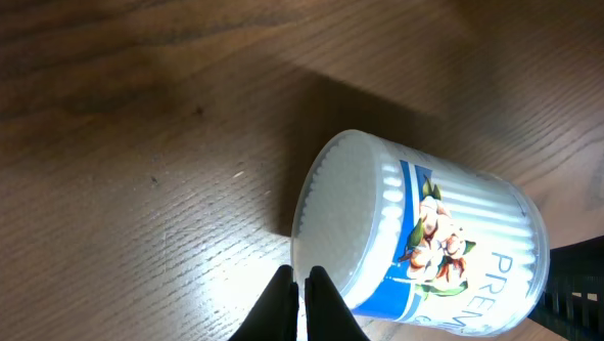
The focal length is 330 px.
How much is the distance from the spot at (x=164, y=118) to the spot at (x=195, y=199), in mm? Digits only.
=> 41
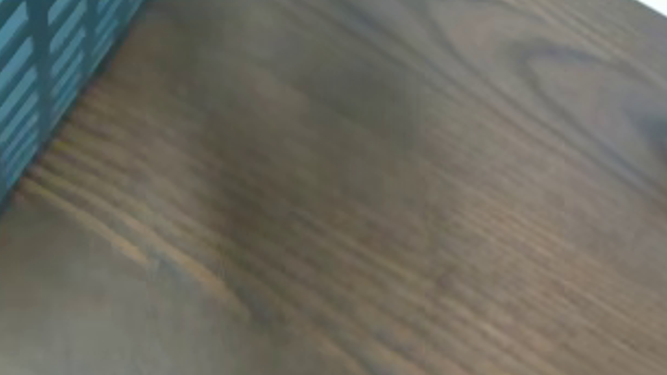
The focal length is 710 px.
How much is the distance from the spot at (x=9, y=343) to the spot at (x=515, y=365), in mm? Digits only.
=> 288
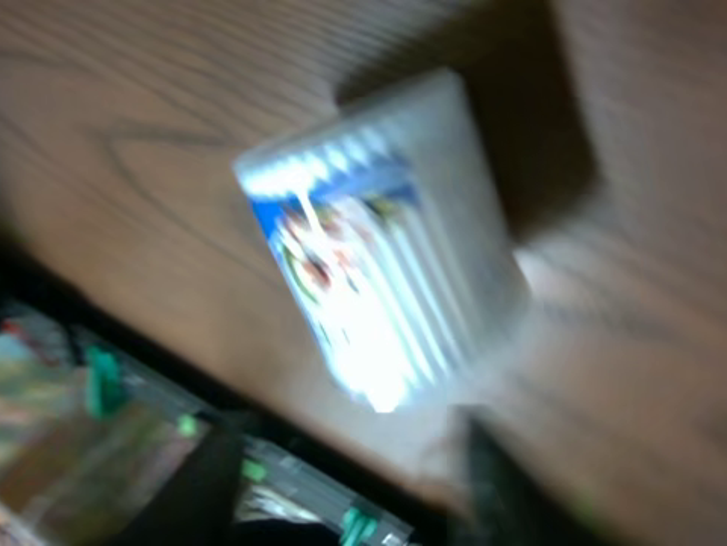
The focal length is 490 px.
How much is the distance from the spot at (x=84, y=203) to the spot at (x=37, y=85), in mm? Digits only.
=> 76
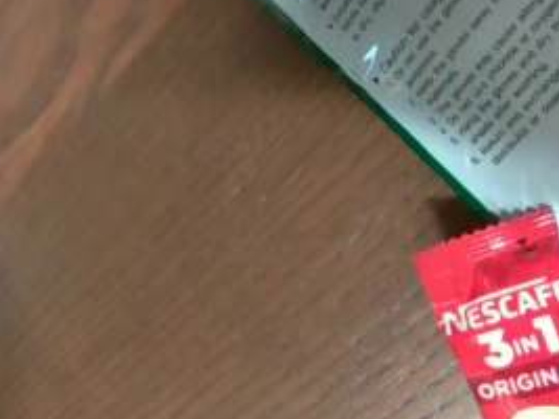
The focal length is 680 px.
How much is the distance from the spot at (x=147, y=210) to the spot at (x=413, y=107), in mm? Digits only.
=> 94
